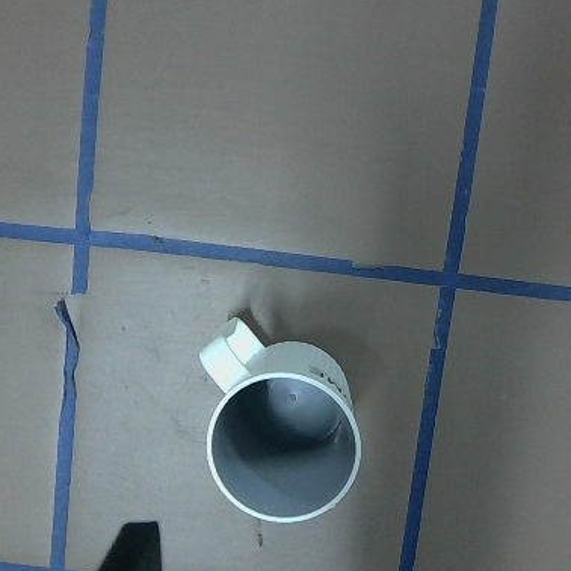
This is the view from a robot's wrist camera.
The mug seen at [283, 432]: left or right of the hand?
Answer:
left
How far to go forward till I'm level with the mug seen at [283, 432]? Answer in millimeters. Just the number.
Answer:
309
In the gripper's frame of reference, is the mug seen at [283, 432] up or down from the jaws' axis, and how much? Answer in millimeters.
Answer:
down 74
